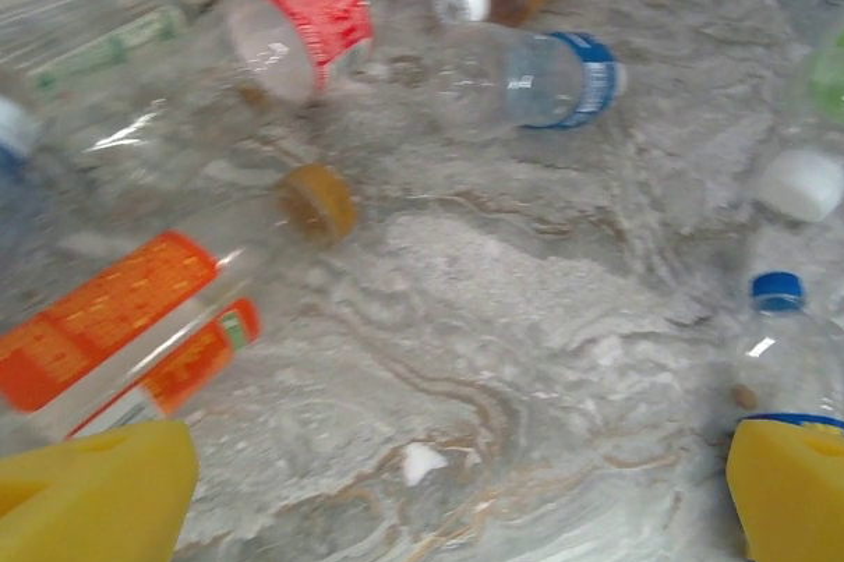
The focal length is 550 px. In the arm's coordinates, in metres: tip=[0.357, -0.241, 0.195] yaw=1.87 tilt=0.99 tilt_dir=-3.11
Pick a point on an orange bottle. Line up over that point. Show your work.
Orange bottle: at (119, 315)
Where the gripper would land: (315, 503)
Gap right in the image: about -0.081 m
Gap up in the image: about 0.053 m
Image right, in the arm's axes = (cos(yaw), sin(yaw)) = (cos(1.87), sin(1.87)) = (-0.295, 0.956)
Image up, in the arm's axes = (-sin(yaw), cos(yaw)) = (-0.956, -0.295)
Move = gap right * image right + gap up * image up = -0.081 * (-0.295, 0.956) + 0.053 * (-0.956, -0.295) = (-0.027, -0.093) m
New position = tip + move = (0.357, -0.241) + (-0.027, -0.093) = (0.330, -0.334) m
Length of the move = sqrt((-0.027)^2 + (-0.093)^2) = 0.097 m
Already lined up (within 0.02 m)? 0.097 >= 0.02, so no
